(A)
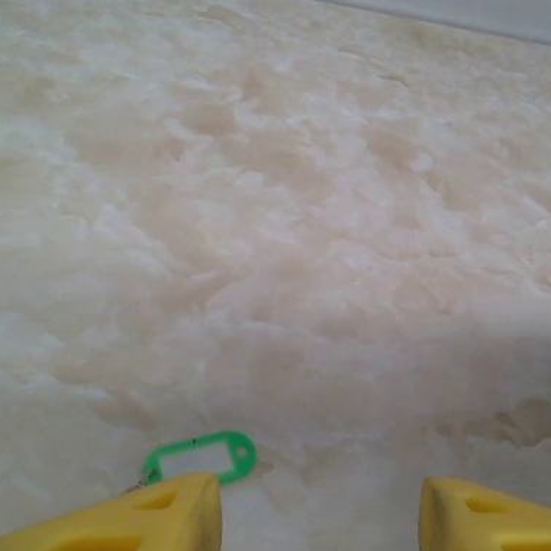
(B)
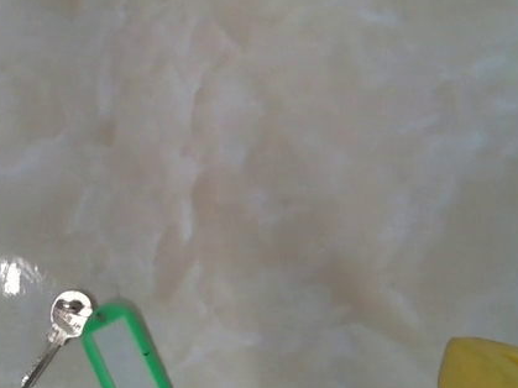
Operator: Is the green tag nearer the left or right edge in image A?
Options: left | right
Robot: left
